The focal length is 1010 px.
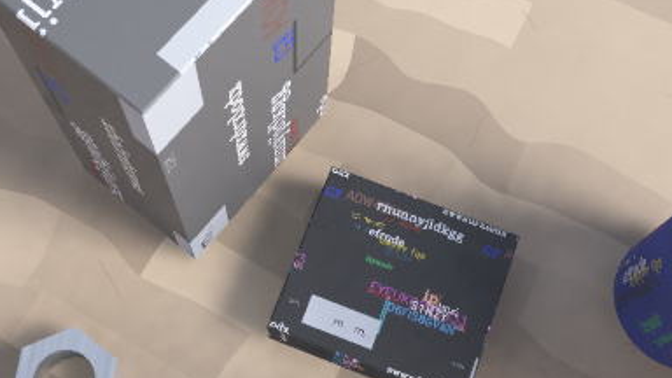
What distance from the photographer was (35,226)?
451 mm

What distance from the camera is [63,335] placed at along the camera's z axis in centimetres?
41.7

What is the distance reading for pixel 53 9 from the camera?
0.29 m

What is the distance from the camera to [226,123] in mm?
355

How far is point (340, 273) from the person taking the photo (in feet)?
1.38

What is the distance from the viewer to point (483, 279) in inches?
16.66
